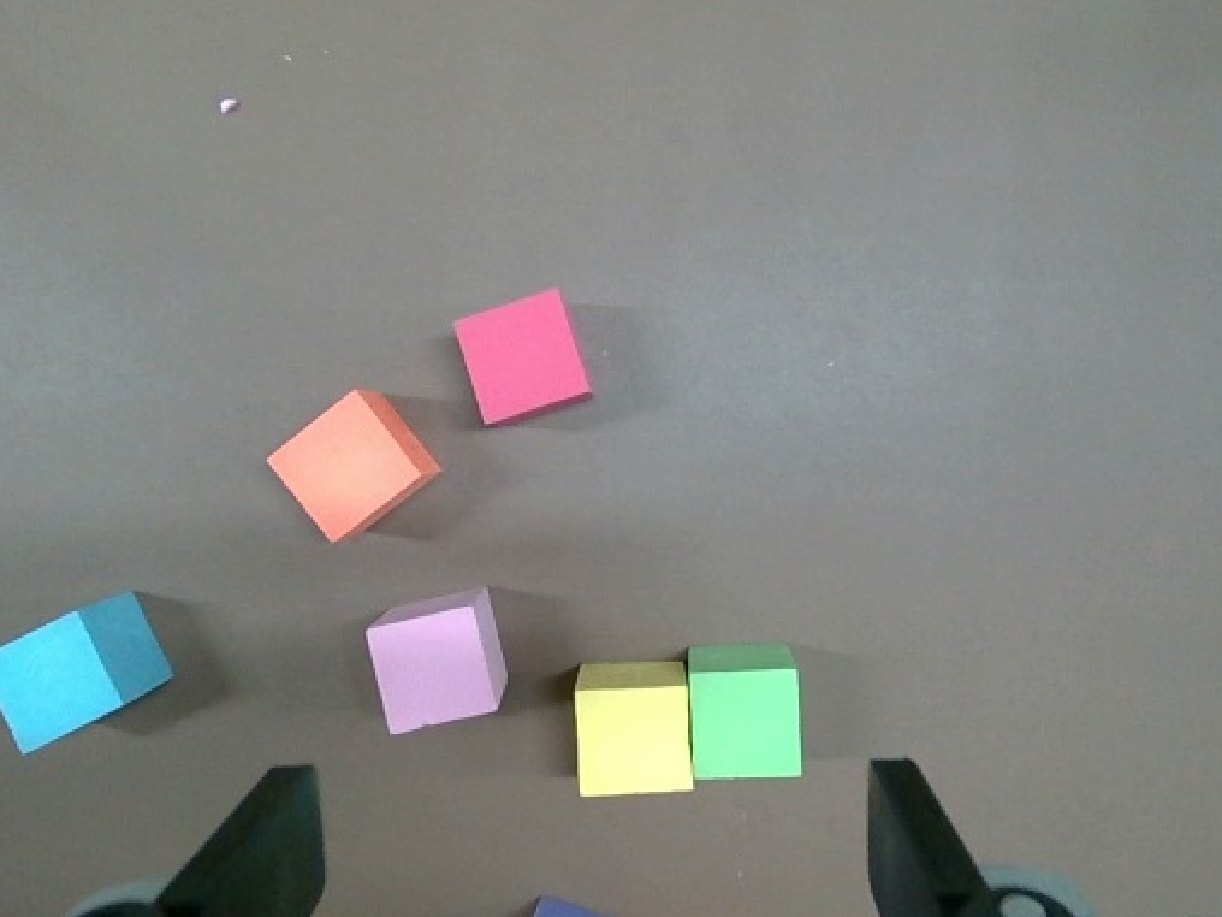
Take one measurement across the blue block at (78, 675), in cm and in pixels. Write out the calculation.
True size: about 5.9 cm
Edge pixels: (52, 621), (100, 718)
Size in pixels = sqrt((100 - 52)^2 + (718 - 621)^2) = 108 px
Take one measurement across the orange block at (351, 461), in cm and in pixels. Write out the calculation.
True size: about 6.2 cm
Edge pixels: (318, 419), (389, 510)
Size in pixels = sqrt((389 - 318)^2 + (510 - 419)^2) = 115 px
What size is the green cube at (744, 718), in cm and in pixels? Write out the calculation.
True size: about 7.1 cm
Edge pixels: (744, 646), (744, 776)
Size in pixels = 776 - 646 = 130 px
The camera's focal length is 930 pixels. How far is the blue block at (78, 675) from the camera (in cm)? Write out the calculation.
Depth = focal length * true size / size in pixels = 930 * 5.9 / 108 = 50.8 cm
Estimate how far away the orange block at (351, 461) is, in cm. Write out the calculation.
Depth = focal length * true size / size in pixels = 930 * 6.2 / 115 = 50.1 cm
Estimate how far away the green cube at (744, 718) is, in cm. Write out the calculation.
Depth = focal length * true size / size in pixels = 930 * 7.1 / 130 = 50.8 cm
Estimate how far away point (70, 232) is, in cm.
55.7
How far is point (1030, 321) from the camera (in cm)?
56.5
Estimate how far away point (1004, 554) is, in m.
0.566
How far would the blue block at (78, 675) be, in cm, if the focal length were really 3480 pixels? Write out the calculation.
Depth = focal length * true size / size in pixels = 3480 * 5.9 / 108 = 190.1 cm
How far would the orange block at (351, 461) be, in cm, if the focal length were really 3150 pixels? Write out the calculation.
Depth = focal length * true size / size in pixels = 3150 * 6.2 / 115 = 169.8 cm
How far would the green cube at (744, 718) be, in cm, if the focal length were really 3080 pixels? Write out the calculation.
Depth = focal length * true size / size in pixels = 3080 * 7.1 / 130 = 168.2 cm
